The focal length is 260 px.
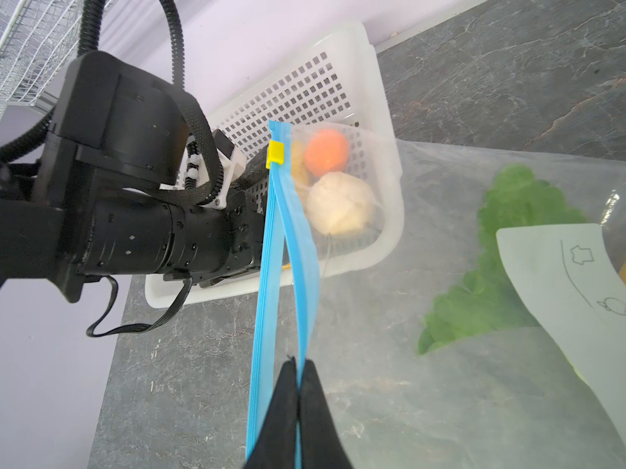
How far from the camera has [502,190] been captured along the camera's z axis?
0.26m

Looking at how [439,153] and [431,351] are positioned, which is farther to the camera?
[439,153]

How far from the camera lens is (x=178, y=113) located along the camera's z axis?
0.16m

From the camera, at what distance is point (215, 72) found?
0.47 meters

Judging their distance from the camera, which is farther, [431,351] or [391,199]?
[431,351]

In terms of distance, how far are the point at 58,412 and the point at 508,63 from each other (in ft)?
2.89

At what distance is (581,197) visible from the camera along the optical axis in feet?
0.77

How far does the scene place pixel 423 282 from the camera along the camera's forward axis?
0.28 m

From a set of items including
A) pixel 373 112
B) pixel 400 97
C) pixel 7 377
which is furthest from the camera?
pixel 7 377

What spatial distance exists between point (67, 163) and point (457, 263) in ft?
1.01

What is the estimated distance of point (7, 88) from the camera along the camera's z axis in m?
0.30

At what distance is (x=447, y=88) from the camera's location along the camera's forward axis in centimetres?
32.0

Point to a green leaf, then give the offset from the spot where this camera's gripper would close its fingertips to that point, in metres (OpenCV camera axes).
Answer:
(492, 283), offset (0.168, -0.006, 0.155)

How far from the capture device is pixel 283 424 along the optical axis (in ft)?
0.22

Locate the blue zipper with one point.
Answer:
(299, 246)

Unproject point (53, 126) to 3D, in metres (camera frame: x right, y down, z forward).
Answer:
(-0.142, -0.056, 0.133)

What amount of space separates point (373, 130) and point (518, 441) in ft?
0.84

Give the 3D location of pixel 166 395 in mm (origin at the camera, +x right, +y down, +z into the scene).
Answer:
(-241, 248, 426)

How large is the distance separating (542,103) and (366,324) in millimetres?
270
